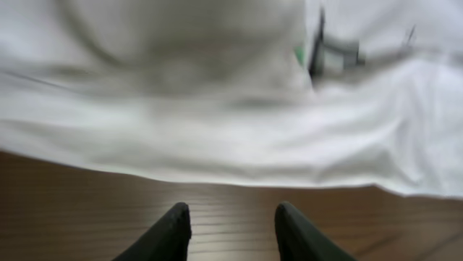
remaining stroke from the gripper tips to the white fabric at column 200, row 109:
3.5 inches
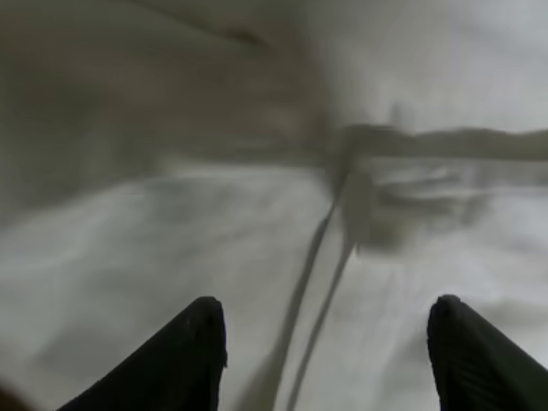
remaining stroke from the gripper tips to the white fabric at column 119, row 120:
1.7 inches
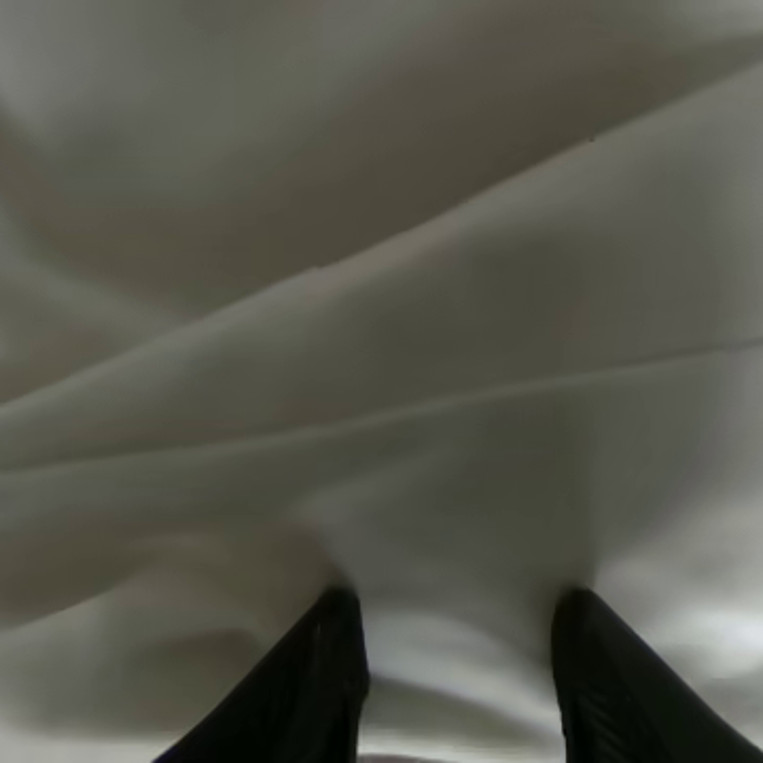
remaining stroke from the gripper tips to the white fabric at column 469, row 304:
0.4 inches
